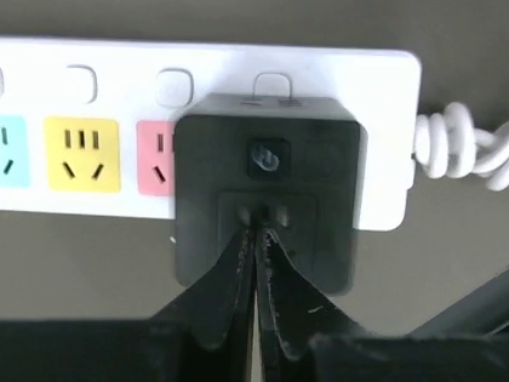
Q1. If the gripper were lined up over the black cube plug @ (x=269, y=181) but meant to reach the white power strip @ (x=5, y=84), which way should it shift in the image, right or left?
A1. left

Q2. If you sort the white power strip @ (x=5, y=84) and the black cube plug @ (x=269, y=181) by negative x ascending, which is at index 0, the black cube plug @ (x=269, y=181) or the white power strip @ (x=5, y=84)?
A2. the black cube plug

